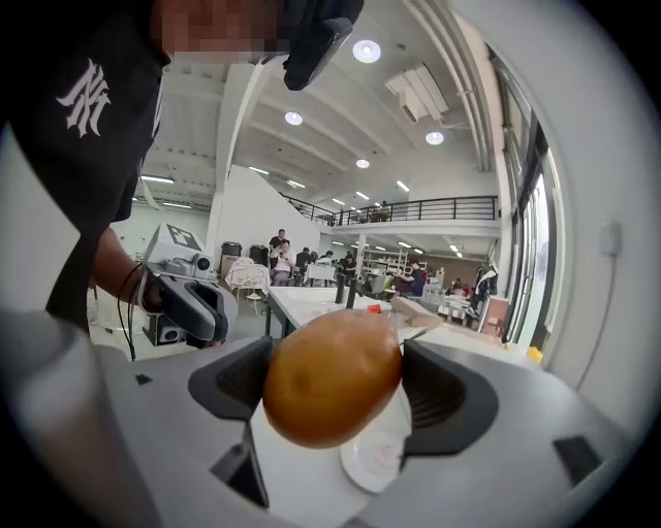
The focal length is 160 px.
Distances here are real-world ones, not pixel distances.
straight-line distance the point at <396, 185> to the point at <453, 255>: 359.6 centimetres.
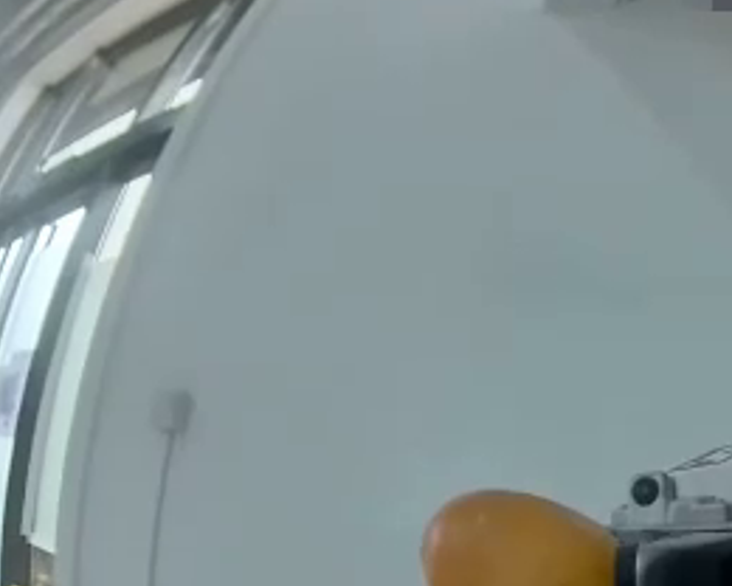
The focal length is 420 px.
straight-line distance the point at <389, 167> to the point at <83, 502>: 106.1 centimetres.
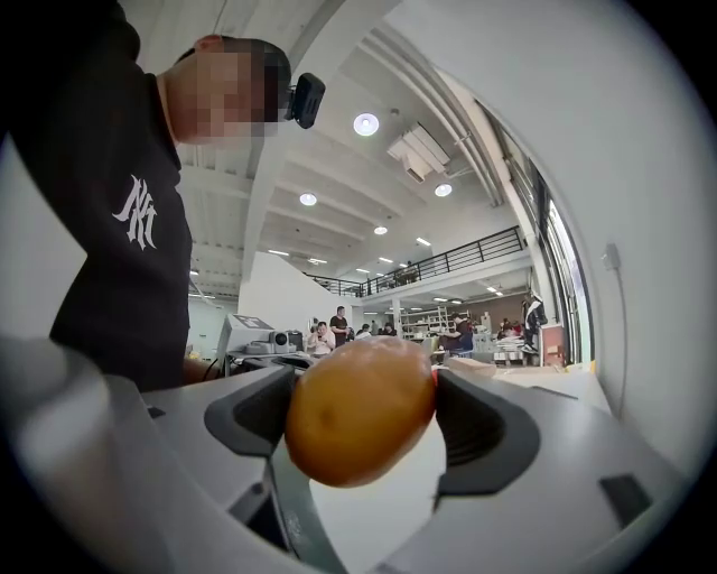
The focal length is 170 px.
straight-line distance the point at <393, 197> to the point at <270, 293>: 494.6 centimetres.
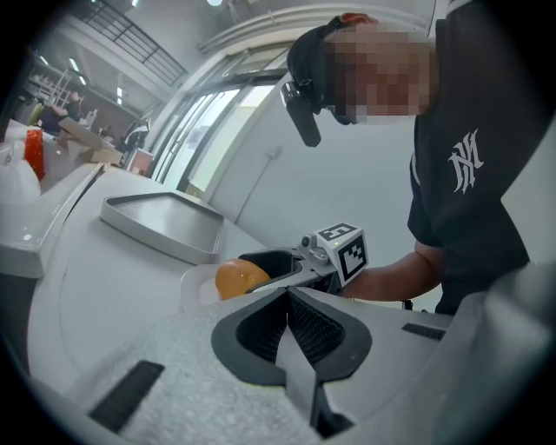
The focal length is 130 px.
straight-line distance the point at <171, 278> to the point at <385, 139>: 104.3 centimetres.
